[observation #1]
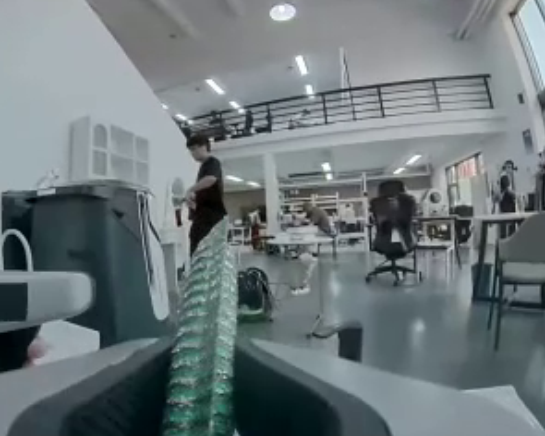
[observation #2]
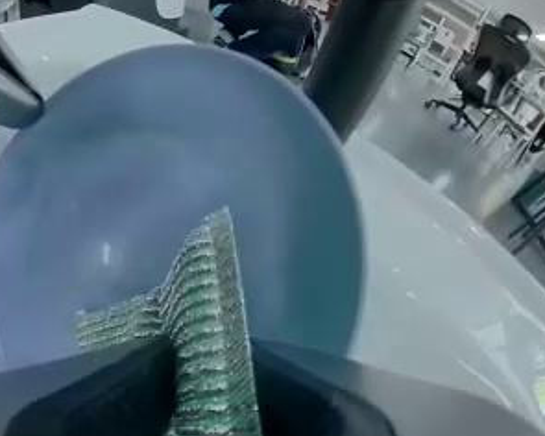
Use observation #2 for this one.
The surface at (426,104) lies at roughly two hundred seventy centimetres from the camera.
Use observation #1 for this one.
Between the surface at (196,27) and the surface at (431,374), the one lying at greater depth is the surface at (196,27).
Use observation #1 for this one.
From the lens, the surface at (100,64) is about two hundred forty-seven centimetres away.
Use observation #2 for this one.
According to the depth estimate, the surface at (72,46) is twenty centimetres from the camera.
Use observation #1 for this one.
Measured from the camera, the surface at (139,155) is two hundred ninety-one centimetres away.
